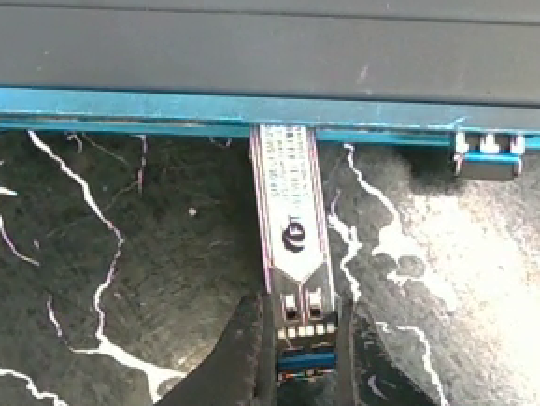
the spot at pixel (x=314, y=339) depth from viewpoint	14.1 cm.
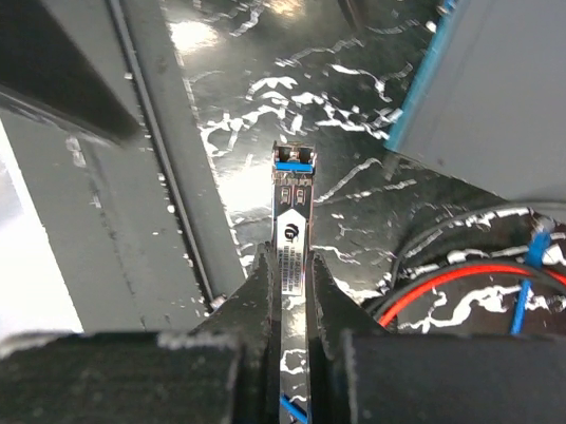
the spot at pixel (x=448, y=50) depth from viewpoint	26.8 cm.
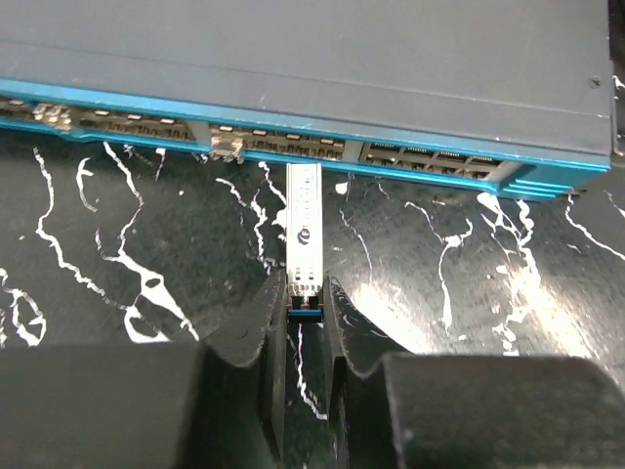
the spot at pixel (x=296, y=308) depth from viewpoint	13.9 cm.
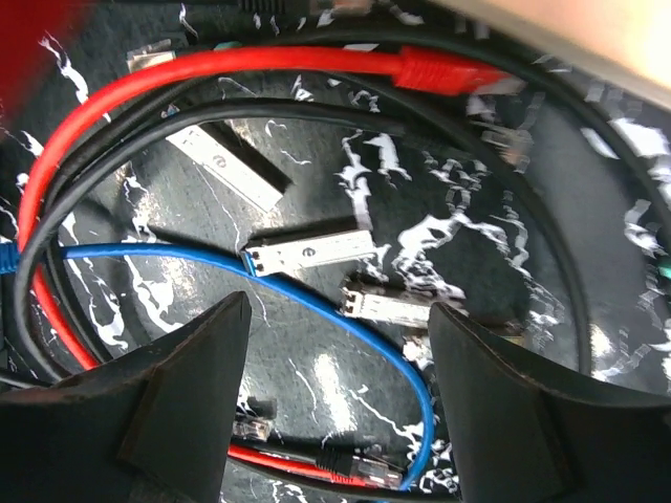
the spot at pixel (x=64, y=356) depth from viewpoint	24.9 cm.
